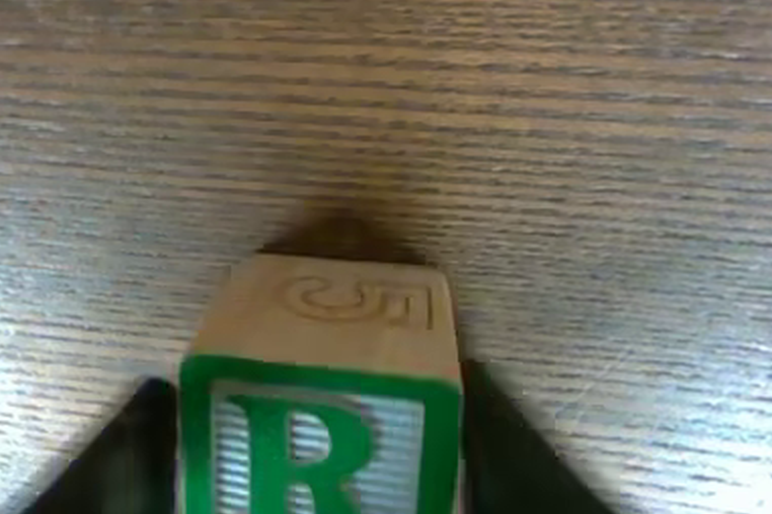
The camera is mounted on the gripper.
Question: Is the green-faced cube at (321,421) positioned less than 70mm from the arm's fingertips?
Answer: Yes.

